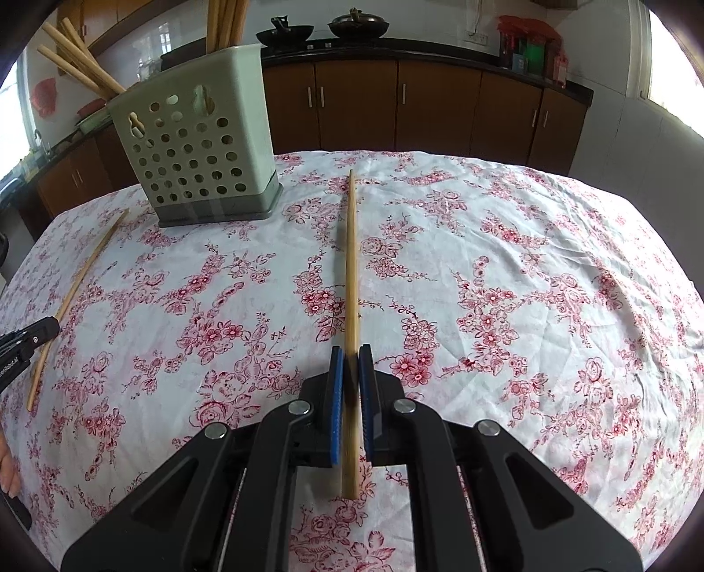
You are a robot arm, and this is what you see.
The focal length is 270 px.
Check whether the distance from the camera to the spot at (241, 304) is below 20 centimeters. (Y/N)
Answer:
Y
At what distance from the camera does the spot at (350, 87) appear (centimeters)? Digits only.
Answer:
100.9
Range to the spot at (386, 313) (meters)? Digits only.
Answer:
0.151
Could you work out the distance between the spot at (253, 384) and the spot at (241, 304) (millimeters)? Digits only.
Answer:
53
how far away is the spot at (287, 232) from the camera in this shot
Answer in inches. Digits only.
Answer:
7.9
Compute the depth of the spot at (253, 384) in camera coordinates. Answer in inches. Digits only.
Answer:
4.9
